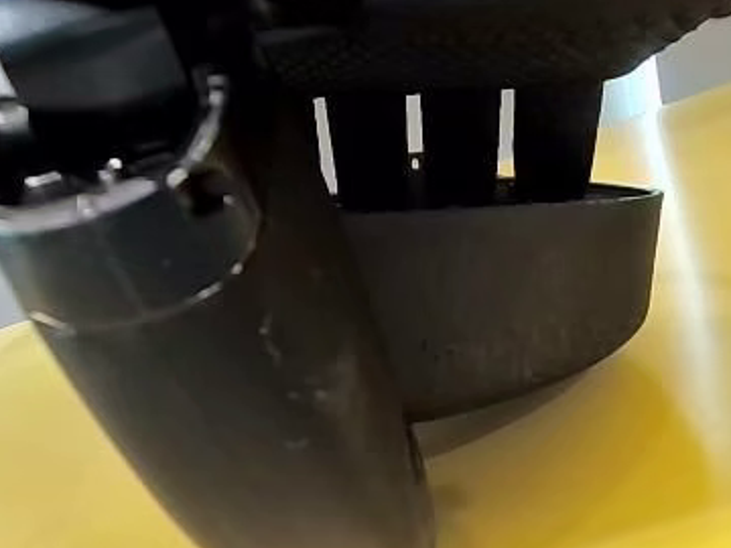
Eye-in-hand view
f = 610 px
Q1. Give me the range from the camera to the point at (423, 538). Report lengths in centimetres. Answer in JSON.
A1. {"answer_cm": 7.3}

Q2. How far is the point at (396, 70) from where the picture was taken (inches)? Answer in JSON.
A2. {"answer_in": 2.8}

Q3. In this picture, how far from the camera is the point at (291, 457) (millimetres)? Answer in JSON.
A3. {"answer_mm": 58}

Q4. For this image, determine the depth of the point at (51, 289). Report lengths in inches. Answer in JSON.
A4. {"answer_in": 1.9}

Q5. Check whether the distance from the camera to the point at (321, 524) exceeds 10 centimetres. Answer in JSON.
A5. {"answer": false}

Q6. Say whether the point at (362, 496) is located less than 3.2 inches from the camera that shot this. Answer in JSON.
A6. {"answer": true}

